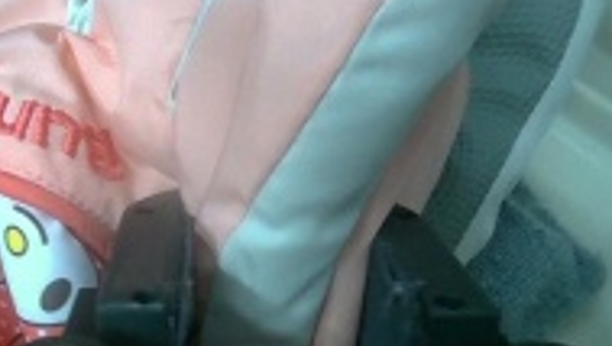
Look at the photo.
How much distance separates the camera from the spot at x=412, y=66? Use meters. 0.081 m
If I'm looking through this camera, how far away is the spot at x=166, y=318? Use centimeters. 7.0 cm
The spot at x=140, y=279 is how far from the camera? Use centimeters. 7.4 cm
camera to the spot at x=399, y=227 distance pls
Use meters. 0.095 m
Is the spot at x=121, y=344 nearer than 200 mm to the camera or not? Yes
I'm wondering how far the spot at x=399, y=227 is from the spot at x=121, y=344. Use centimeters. 4.1 cm
